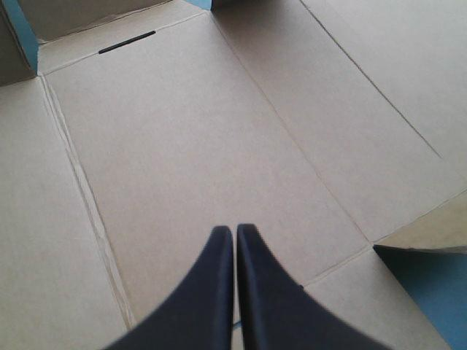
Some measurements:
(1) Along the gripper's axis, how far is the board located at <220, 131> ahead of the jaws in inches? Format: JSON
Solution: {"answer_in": 8.9}
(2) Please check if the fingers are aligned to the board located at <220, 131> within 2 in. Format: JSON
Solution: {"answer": true}
